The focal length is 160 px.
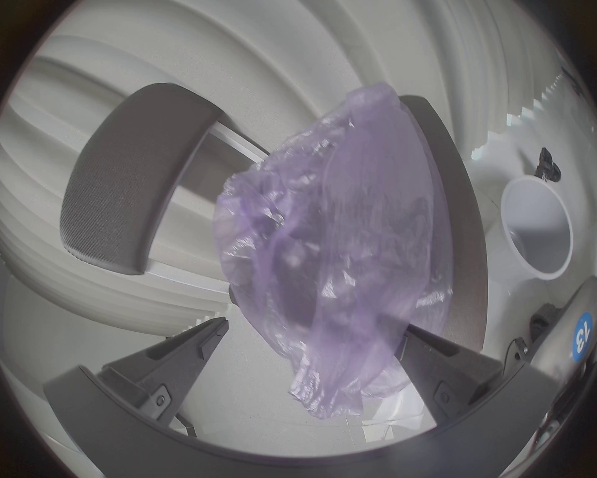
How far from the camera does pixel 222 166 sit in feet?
1.282

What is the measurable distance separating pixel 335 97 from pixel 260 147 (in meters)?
0.227

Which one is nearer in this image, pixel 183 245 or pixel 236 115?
pixel 236 115

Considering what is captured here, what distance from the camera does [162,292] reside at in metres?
0.707

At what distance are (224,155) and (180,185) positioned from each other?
5.54 inches

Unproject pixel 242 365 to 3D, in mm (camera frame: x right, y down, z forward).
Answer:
(-338, 771, 809)

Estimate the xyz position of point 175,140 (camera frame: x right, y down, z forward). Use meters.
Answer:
(-0.240, -0.194, 0.236)

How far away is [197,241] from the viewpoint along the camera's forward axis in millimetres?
495

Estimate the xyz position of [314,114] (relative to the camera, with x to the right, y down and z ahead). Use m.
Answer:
(0.042, -0.318, 0.342)

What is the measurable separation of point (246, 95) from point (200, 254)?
1.660 ft

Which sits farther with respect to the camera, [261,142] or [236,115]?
[261,142]

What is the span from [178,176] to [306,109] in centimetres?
32.6

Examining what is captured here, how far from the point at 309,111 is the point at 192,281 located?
46.6 centimetres

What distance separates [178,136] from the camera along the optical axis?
0.239 meters

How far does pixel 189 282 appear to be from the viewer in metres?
0.274

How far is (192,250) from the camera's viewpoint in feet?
1.629

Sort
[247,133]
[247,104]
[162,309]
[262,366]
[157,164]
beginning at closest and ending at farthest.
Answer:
[157,164] → [247,104] → [247,133] → [262,366] → [162,309]

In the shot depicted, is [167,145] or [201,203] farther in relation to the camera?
[201,203]

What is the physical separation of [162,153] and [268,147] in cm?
26.0

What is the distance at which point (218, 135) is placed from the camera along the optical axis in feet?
1.105

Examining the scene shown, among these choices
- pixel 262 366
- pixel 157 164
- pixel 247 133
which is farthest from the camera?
pixel 262 366

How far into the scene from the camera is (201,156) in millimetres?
343

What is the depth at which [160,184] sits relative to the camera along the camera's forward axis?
0.220 m
